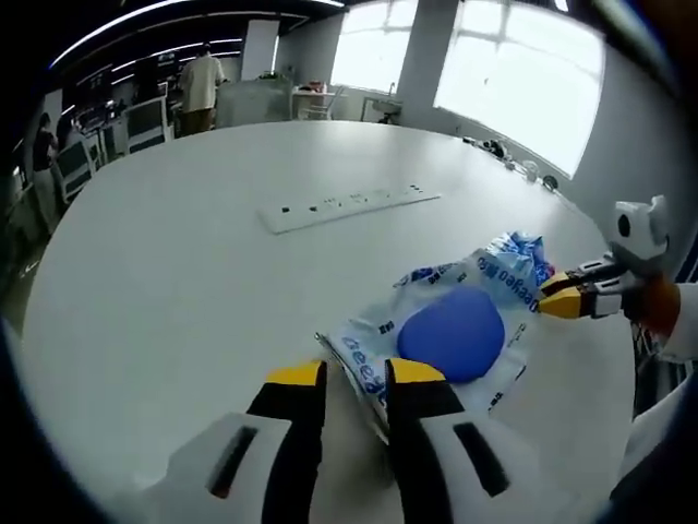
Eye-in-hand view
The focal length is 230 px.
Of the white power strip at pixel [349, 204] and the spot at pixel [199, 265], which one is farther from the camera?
the white power strip at pixel [349, 204]
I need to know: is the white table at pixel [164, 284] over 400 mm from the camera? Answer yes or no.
no
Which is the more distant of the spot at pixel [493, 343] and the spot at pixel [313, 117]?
the spot at pixel [313, 117]
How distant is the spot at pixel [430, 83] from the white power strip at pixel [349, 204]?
around 2804 mm
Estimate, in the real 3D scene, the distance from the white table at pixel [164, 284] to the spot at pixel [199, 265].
around 40 mm
